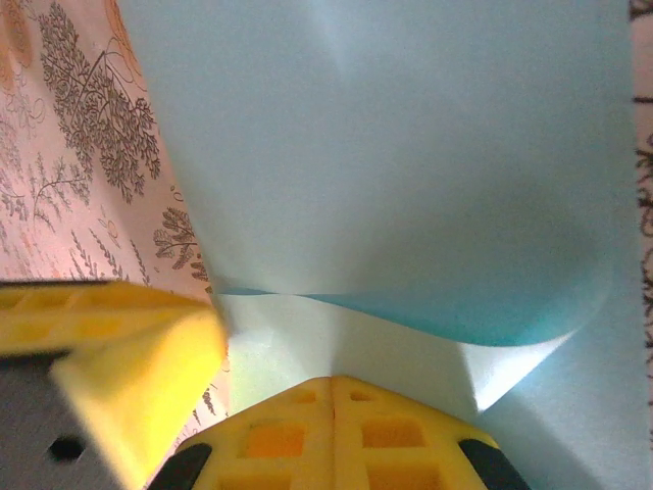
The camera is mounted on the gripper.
From the camera, how far is the point at (170, 42)? Answer: Close to 3.7 inches.
Taking depth into account, what's the distance between the point at (487, 440) and the point at (322, 134)? Answer: Close to 2.3 inches.
How far are the point at (432, 159) and the point at (42, 275) from each other? Answer: Around 12.3 inches, point to point.
What's the extra depth of the point at (42, 275) beyond the point at (307, 216)? Answer: About 7.8 inches.
Given the point at (100, 80) and the point at (322, 134), return the one closer to the camera. Answer: Closer: the point at (322, 134)
Give the depth of the point at (432, 159) relative to the camera. Answer: Close to 2.3 inches.
Checking: how far is the point at (487, 440) from my camera right now? Answer: I'd say 2.5 inches.
what's the real distance the point at (307, 216) to the point at (100, 80) Answer: I'd say 3.7 inches.
